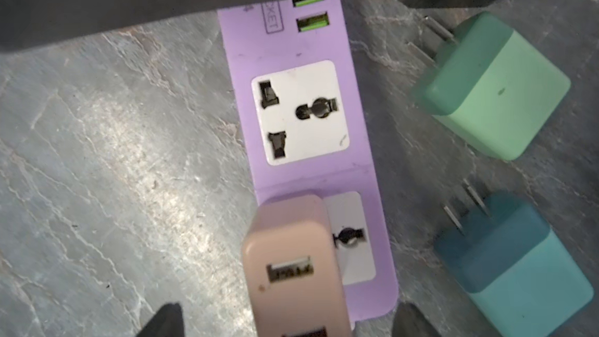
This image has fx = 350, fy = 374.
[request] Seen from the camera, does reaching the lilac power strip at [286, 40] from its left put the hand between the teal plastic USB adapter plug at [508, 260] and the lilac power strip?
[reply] no
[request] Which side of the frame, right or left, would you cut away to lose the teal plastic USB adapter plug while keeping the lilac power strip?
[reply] right
